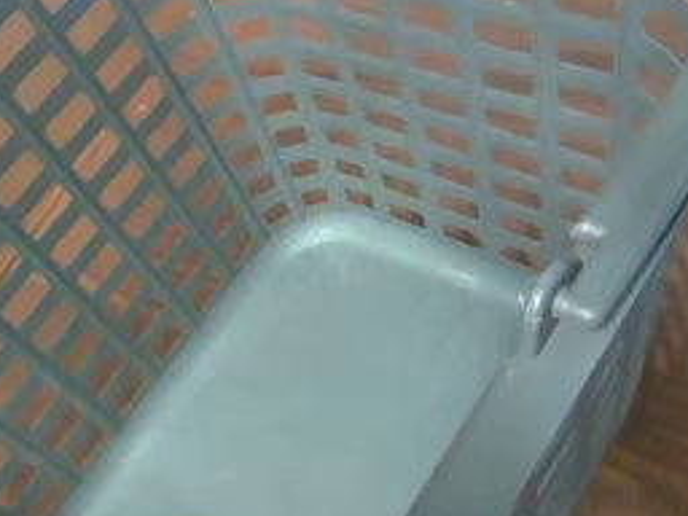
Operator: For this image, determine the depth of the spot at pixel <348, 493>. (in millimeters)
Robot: About 438 mm
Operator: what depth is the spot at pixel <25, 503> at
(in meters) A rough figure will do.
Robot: About 0.44 m
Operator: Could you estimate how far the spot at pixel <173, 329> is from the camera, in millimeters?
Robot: About 488 mm
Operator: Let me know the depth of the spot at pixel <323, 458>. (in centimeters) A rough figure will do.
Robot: About 45 cm
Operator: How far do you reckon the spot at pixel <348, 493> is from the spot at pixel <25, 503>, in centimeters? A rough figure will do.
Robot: About 17 cm
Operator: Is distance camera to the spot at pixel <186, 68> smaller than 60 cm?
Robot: Yep
